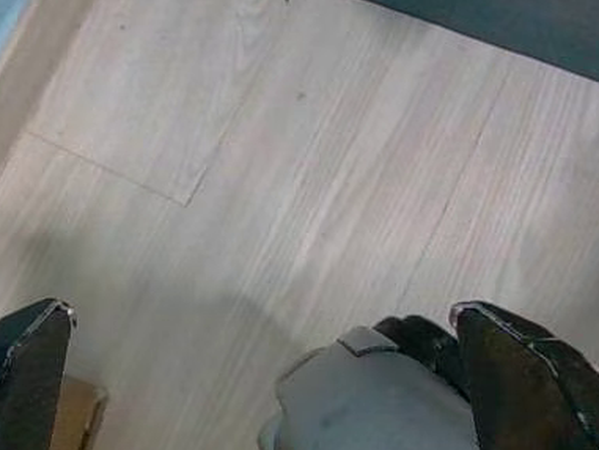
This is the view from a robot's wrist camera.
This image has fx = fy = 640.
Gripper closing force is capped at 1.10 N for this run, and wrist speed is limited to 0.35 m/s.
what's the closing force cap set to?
1.10 N
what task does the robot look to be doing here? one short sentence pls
Can't say for sure, but the gripper seems to be open over or near a grey and black object, maybe to pick it up.
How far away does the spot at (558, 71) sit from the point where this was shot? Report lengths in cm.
56.8
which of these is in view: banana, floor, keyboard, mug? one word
Floor
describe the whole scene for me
The camera looks down at a pale wood-grain floor with thin plank seams. Two dark gripper fingers come in at the bottom left and right, with a rounded grey and black object between them and a bit of something brown at the lower left. A dark blue-grey surface cuts across the top right corner, and a beige strip with some light blue beyond it is at the top left.
